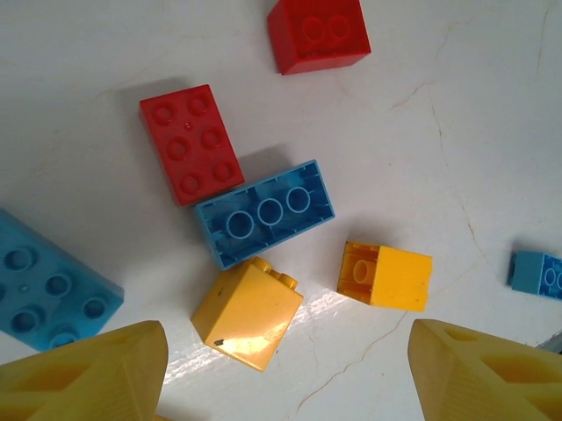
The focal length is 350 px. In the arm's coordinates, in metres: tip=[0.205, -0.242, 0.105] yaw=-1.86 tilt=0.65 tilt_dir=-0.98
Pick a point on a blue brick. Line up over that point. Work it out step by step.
Blue brick: pixel (252, 218)
Going straight down, the gripper lands at: (225, 296)
Offset right in the image ≈ 0.015 m
Offset up in the image ≈ 0.034 m
Image right, in the arm's axes = (cos(yaw), sin(yaw)) = (cos(-1.86), sin(-1.86)) = (-0.285, -0.958)
Image up, in the arm's axes = (-sin(yaw), cos(yaw)) = (0.958, -0.285)
Move = offset right × image right + offset up × image up = 0.015 × (-0.285, -0.958) + 0.034 × (0.958, -0.285) = (0.028, -0.024) m
New position = tip + move = (0.205, -0.242) + (0.028, -0.024) = (0.233, -0.266) m
Distance to move = √(0.028² + (-0.024)²) = 0.037 m
Lined up before moving (within 0.02 m)? 0.037 ≥ 0.02, so no
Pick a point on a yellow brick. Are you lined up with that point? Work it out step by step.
Yellow brick: pixel (247, 311)
Going straight down, the gripper lands at: (225, 296)
Offset right in the image ≈ 0.009 m
Offset up in the image ≈ -0.007 m
Image right, in the arm's axes = (cos(yaw), sin(yaw)) = (cos(-1.86), sin(-1.86)) = (-0.285, -0.958)
Image up, in the arm's axes = (-sin(yaw), cos(yaw)) = (0.958, -0.285)
Move = offset right × image right + offset up × image up = 0.009 × (-0.285, -0.958) + (-0.007) × (0.958, -0.285) = (-0.009, -0.007) m
New position = tip + move = (0.205, -0.242) + (-0.009, -0.007) = (0.196, -0.249) m
Distance to move = √((-0.009)² + (-0.007)²) = 0.011 m
Lined up (within 0.02 m)? 0.011 < 0.02, so yes
